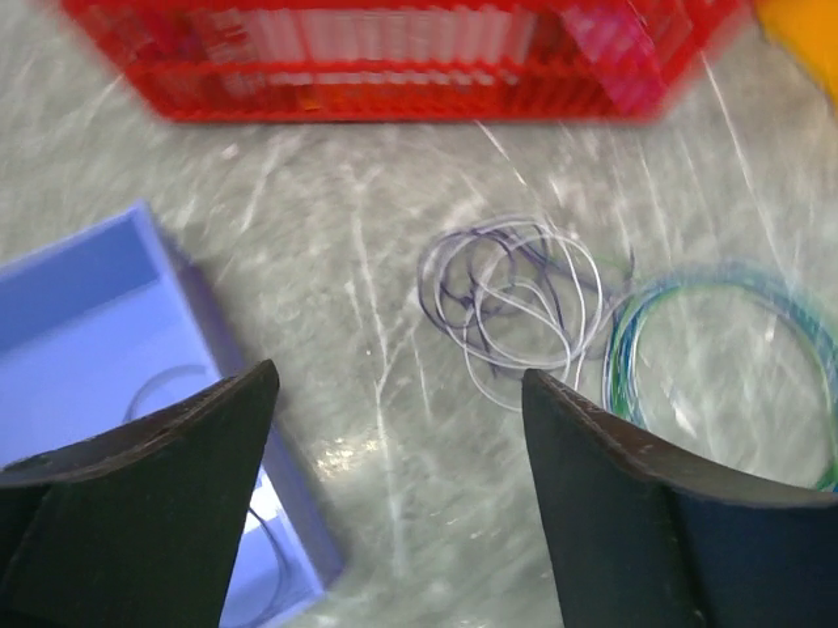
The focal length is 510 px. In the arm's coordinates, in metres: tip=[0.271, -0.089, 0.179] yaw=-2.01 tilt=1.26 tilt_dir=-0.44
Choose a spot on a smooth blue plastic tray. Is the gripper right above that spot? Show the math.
Smooth blue plastic tray: pixel (114, 332)
Where the gripper would land: (412, 452)
Gap right in the image ~ -0.192 m
Gap up in the image ~ 0.071 m
Image right, in the arm's axes = (cos(yaw), sin(yaw)) = (cos(-2.01), sin(-2.01)) = (-0.425, -0.905)
Image up, in the arm's axes = (-sin(yaw), cos(yaw)) = (0.905, -0.425)
Move = gap right * image right + gap up * image up = -0.192 * (-0.425, -0.905) + 0.071 * (0.905, -0.425) = (0.146, 0.144) m
Target = tip + move = (0.271, -0.089) + (0.146, 0.144) = (0.417, 0.055) m
Distance to move = sqrt(0.146**2 + 0.144**2) = 0.205 m
Lined up (within 0.02 m)? 0.205 >= 0.02, so no
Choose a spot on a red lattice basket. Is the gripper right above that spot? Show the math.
Red lattice basket: pixel (204, 59)
Where the gripper would land: (412, 452)
Gap right in the image ~ -0.131 m
Gap up in the image ~ 0.227 m
Image right, in the arm's axes = (cos(yaw), sin(yaw)) = (cos(-2.01), sin(-2.01)) = (-0.425, -0.905)
Image up, in the arm's axes = (-sin(yaw), cos(yaw)) = (0.905, -0.425)
Move = gap right * image right + gap up * image up = -0.131 * (-0.425, -0.905) + 0.227 * (0.905, -0.425) = (0.261, 0.022) m
Target = tip + move = (0.271, -0.089) + (0.261, 0.022) = (0.532, -0.067) m
Distance to move = sqrt(0.261**2 + 0.022**2) = 0.262 m
Lined up (within 0.02 m)? 0.262 >= 0.02, so no
